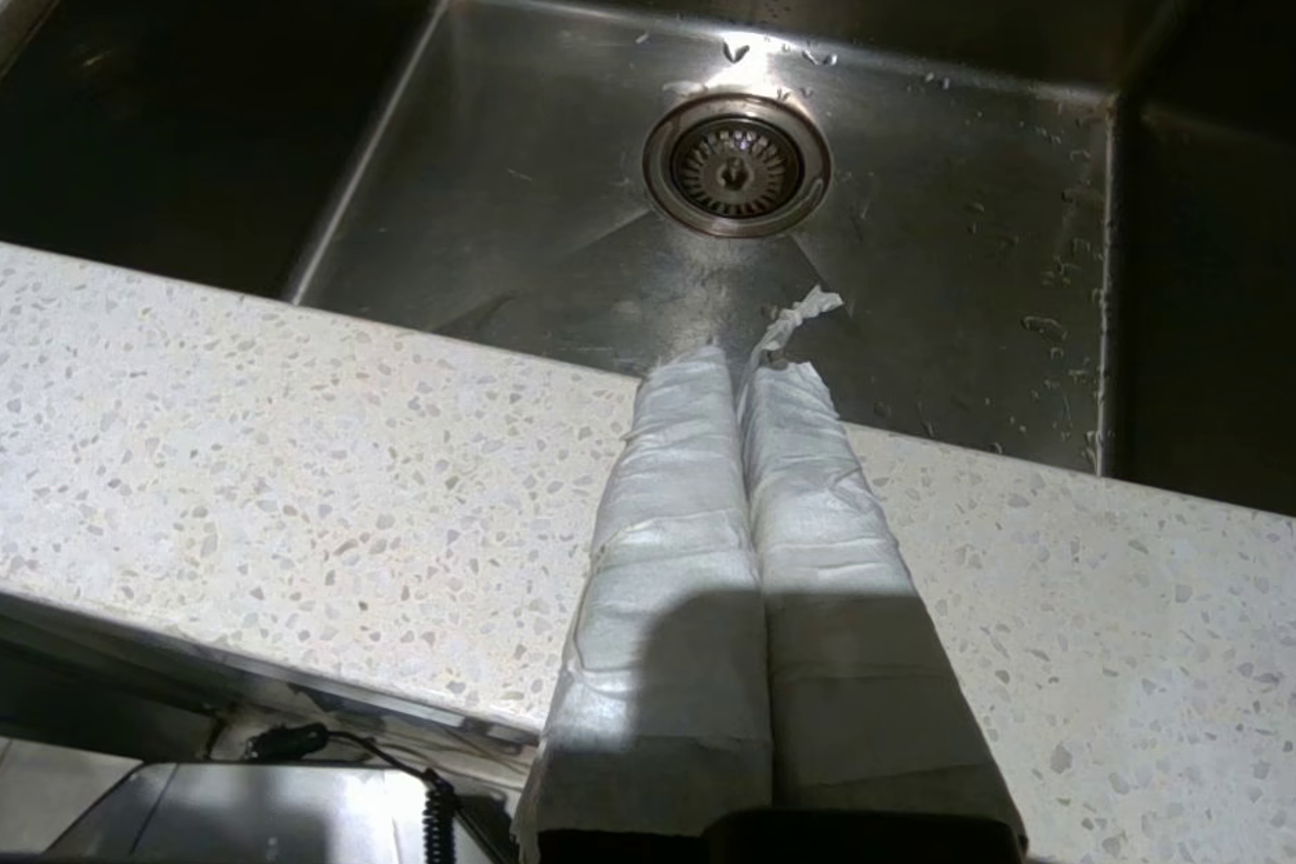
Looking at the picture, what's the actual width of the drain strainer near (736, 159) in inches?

4.6 inches.

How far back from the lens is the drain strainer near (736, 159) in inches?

22.7 inches.

